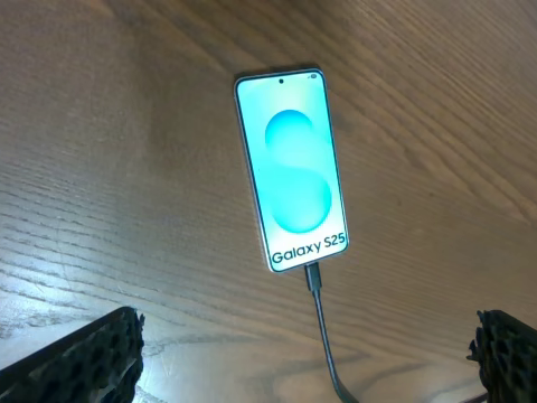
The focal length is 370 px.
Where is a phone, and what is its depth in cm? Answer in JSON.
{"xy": [281, 99], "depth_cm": 26.1}
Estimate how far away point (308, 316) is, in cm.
30.5
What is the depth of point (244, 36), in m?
0.25
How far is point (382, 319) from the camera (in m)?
0.34
